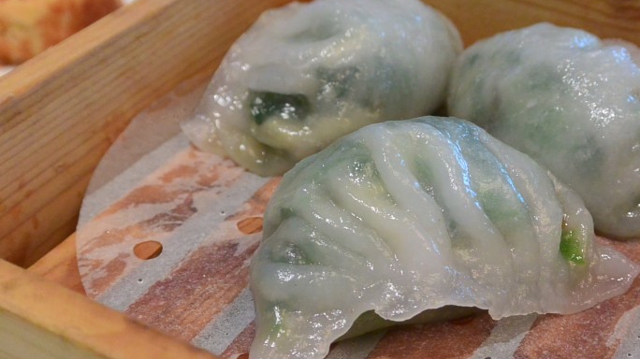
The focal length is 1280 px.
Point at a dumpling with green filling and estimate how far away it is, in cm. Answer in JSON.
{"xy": [418, 239], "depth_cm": 25.2}
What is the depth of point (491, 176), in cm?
26.2
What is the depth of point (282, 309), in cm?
25.1
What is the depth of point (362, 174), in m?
0.256
